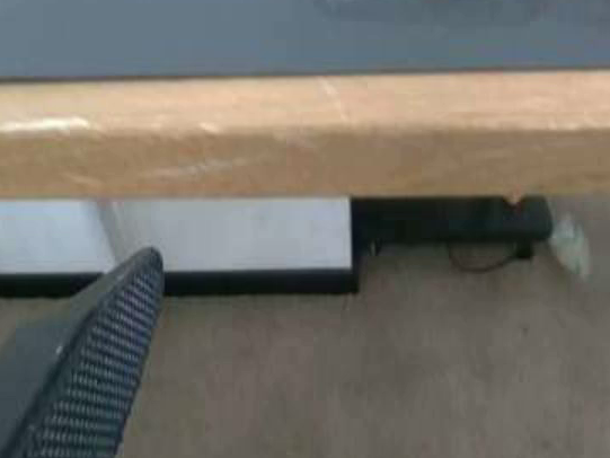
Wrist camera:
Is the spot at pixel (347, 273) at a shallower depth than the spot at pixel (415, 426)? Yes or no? No.
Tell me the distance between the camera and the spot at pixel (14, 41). 22.5 cm, roughly.
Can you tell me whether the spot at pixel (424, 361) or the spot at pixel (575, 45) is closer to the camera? It looks like the spot at pixel (575, 45) is nearer.
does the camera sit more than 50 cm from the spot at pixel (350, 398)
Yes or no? Yes.
